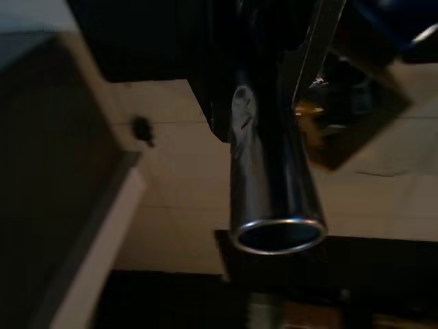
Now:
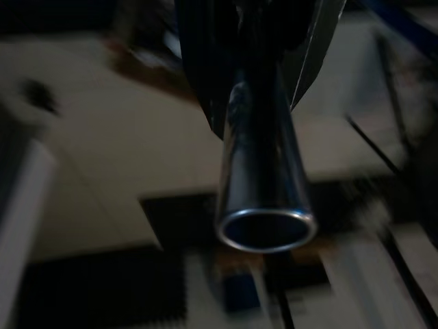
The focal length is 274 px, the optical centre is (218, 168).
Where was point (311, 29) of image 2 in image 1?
on the gripper
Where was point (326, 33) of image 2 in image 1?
on the gripper
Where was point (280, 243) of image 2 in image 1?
on the gripper
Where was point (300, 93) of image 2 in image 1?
on the gripper
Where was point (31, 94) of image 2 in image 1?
[136, 128]
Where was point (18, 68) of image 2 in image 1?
[130, 106]
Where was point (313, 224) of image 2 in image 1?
on the gripper
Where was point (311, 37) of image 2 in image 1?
on the gripper
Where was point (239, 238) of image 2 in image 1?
on the gripper
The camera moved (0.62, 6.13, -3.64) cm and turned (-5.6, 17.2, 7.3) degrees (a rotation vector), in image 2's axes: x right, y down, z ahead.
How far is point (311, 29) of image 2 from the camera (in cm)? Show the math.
Same point in image 1: it moves with the camera, so can't triangulate
Estimated depth ≈ 6.3 cm
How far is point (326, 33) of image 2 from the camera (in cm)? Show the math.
Same point in image 1: it moves with the camera, so can't triangulate
Estimated depth ≈ 6.6 cm
